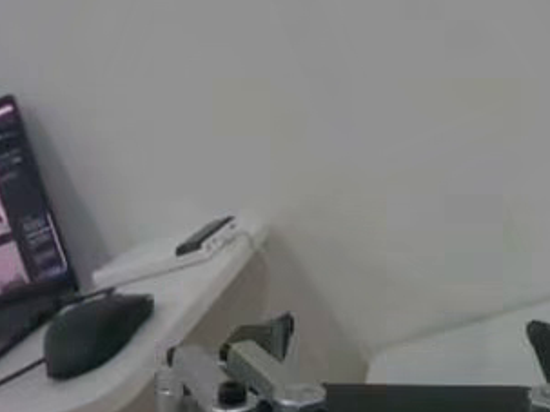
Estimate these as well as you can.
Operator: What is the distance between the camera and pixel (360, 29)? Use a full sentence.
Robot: The camera sees pixel (360, 29) at a depth of 63.7 centimetres.
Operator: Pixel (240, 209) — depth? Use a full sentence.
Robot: The camera is separated from pixel (240, 209) by 74.3 centimetres.
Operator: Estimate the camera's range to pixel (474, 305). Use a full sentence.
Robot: The scene depth at pixel (474, 305) is 68.8 centimetres.
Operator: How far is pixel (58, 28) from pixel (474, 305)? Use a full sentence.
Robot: The distance from pixel (58, 28) to pixel (474, 305) is 58.7 centimetres.
